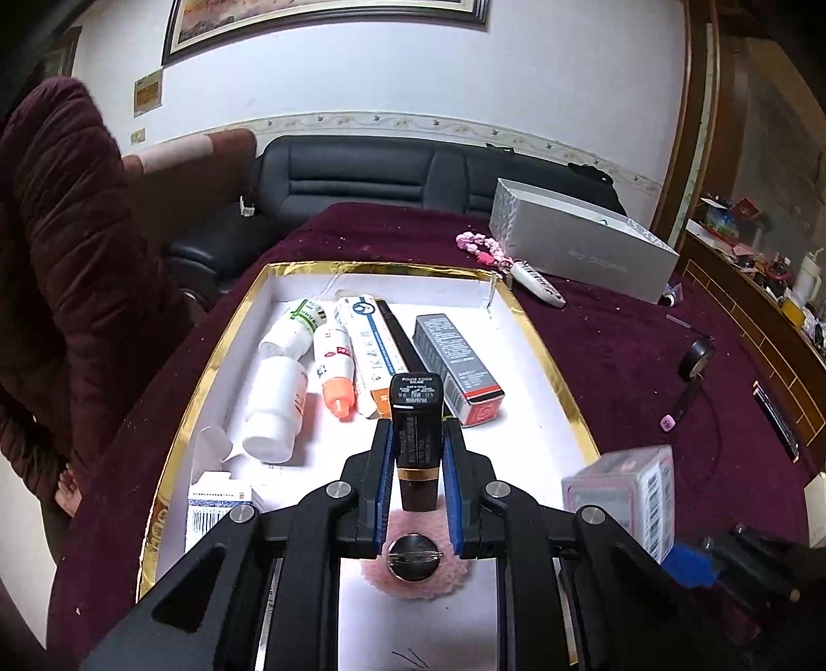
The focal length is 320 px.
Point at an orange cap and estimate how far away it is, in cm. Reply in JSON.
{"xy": [339, 397], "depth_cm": 19.3}
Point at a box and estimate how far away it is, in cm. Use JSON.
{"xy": [572, 238], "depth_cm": 37.2}
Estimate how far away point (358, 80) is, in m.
1.12
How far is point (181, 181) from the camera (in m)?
0.85
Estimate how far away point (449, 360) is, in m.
0.22
